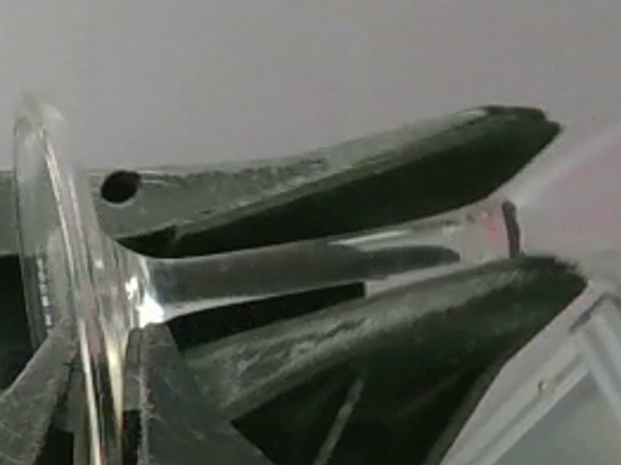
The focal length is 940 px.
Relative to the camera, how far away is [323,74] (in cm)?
57.2

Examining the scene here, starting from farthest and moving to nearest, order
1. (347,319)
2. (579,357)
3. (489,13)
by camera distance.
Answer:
1. (579,357)
2. (489,13)
3. (347,319)

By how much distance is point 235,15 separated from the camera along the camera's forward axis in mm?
540

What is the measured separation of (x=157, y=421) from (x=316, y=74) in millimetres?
489

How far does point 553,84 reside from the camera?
59.5 centimetres

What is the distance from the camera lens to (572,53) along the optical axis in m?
0.58

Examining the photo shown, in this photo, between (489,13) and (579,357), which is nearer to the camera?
(489,13)

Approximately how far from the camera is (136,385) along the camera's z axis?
109 mm

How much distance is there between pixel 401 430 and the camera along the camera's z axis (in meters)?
0.17

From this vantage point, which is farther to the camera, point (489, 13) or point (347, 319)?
point (489, 13)

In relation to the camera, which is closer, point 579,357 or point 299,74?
point 299,74

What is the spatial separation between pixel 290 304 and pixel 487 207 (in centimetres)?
3.7

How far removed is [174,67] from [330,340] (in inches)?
16.79

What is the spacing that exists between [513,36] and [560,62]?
0.04 metres

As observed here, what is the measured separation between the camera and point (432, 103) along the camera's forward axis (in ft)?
1.95

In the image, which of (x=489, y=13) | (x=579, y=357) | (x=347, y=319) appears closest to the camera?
(x=347, y=319)

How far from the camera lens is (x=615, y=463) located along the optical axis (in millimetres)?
653

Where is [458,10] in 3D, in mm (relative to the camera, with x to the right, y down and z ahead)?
(83, -128, 557)

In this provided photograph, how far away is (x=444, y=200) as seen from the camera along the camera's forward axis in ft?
0.53

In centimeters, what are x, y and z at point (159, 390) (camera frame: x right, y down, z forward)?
(-1.7, 1.8, 10.6)

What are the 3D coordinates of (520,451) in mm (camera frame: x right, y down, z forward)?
(154, 164, 734)
